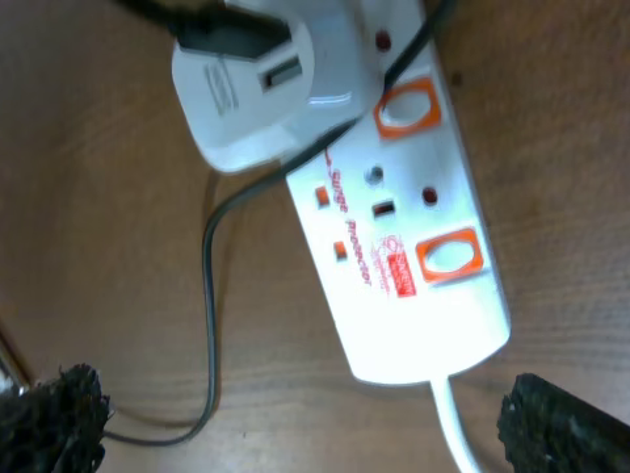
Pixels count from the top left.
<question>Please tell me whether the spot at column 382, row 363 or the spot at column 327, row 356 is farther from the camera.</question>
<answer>the spot at column 327, row 356</answer>
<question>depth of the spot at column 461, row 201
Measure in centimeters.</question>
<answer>about 15.0 centimeters</answer>
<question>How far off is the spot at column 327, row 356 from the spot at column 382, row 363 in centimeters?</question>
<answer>about 4.7 centimeters</answer>
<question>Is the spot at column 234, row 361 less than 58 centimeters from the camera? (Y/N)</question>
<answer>Y</answer>
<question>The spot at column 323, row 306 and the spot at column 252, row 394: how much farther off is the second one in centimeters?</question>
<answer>about 3.4 centimeters</answer>
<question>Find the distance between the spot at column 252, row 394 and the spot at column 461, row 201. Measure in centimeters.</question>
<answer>about 16.5 centimeters</answer>
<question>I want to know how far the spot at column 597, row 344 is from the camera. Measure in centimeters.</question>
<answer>about 16.5 centimeters</answer>
